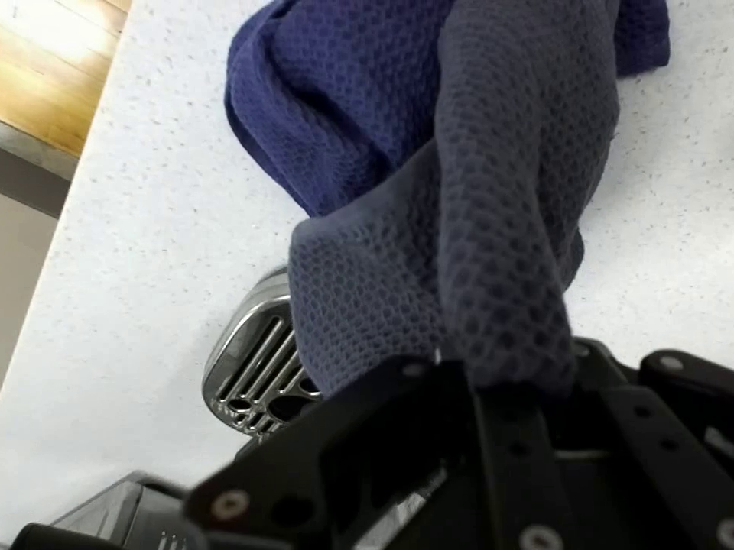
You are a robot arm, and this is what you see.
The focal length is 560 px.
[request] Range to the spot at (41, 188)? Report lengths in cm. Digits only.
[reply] 138.6
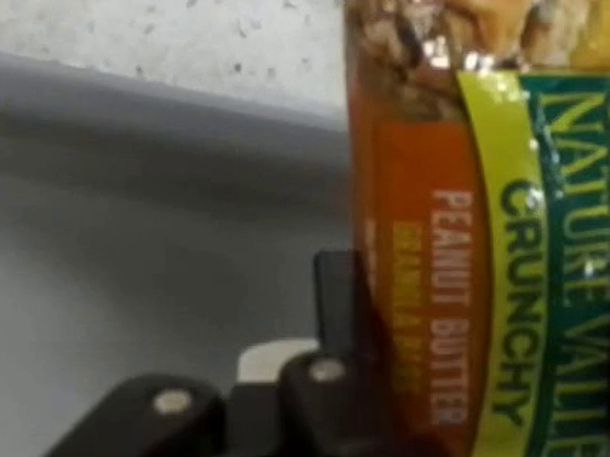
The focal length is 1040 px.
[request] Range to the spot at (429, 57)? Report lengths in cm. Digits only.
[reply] 13.8
